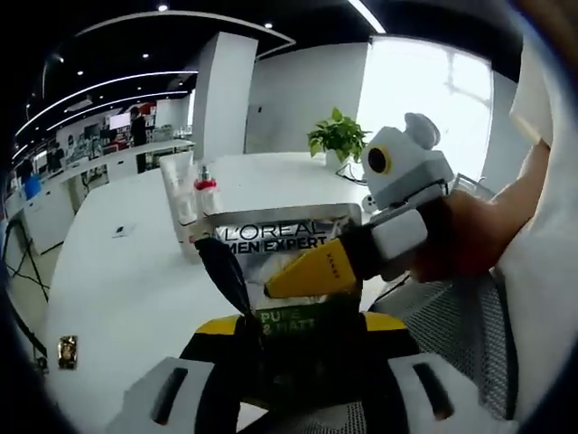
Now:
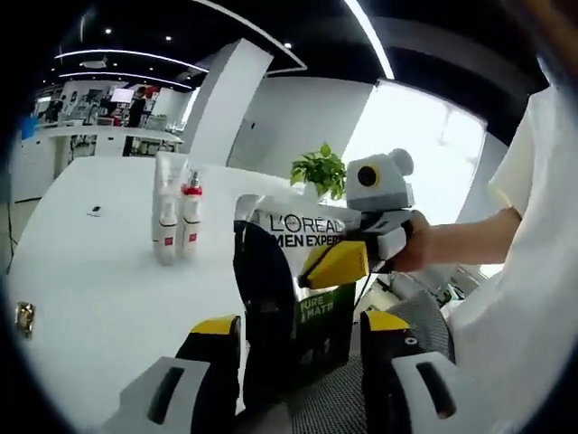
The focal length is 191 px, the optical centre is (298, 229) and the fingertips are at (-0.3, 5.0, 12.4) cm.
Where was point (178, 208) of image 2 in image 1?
[195, 204]
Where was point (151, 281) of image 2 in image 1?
[183, 283]
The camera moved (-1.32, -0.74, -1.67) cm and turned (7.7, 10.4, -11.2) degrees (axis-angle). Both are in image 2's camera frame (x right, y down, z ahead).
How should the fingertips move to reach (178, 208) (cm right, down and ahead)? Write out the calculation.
Same point in image 1: (195, 204)
Lens distortion: too large to triangulate
Estimated depth ≈ 27.1 cm
Right of the camera ≈ -19.9 cm
Down from the camera ≈ -3.5 cm
From the fingertips = (right, down, depth) - fingertips = (-19.9, -3.5, 27.1) - (-0.3, 5.0, 12.4) = (-19.6, -8.5, 14.7) cm
Between the fingers? no
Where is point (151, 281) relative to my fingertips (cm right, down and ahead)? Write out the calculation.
Same point in image 1: (183, 283)
Lens distortion: too large to triangulate
Estimated depth ≈ 22.7 cm
Right of the camera ≈ -23.2 cm
Down from the camera ≈ 8.2 cm
From the fingertips = (right, down, depth) - fingertips = (-23.2, 8.2, 22.7) - (-0.3, 5.0, 12.4) = (-22.9, 3.2, 10.3) cm
Between the fingers? no
